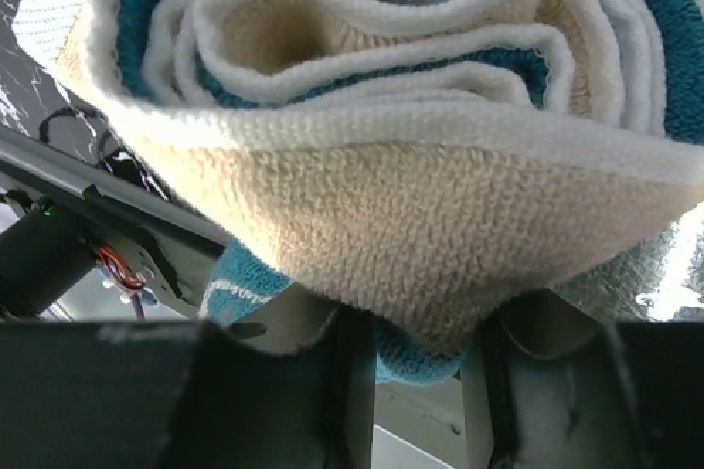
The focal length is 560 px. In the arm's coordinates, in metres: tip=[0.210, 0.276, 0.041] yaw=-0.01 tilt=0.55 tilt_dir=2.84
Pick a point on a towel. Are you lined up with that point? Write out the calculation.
Towel: pixel (427, 47)
Spot straight below the gripper: (473, 153)
Gap right in the image ≈ 0.019 m, ignoring height (the point only appears left of the landing spot because of the viewpoint)
Gap up in the image ≈ 0.074 m
Image right, in the arm's axes = (cos(yaw), sin(yaw)) = (cos(-0.01), sin(-0.01)) = (1.000, -0.010)
Image up, in the arm's axes = (-sin(yaw), cos(yaw)) = (0.010, 1.000)
Move = gap right × image right + gap up × image up = 0.019 × (1.000, -0.010) + 0.074 × (0.010, 1.000) = (0.020, 0.074) m
Goal = tip + move = (0.210, 0.276) + (0.020, 0.074) = (0.230, 0.350) m
Distance to move = √(0.020² + 0.074²) = 0.077 m
Lined up (within 0.02 m)? 0.077 ≥ 0.02, so no
